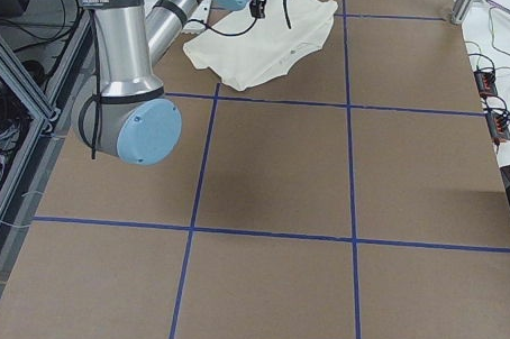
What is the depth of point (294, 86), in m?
1.28
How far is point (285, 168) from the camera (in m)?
1.11
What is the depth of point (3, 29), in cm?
242.0
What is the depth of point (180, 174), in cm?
110.4
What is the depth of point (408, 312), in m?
0.91
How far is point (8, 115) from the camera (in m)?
2.05
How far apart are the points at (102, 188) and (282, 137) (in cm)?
49.7
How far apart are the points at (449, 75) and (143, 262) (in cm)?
103.6
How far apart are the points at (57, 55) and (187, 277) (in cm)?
180.4
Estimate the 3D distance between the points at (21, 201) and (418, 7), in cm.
193.8
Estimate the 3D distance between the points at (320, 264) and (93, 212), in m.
0.58
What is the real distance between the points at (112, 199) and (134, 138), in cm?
48.3
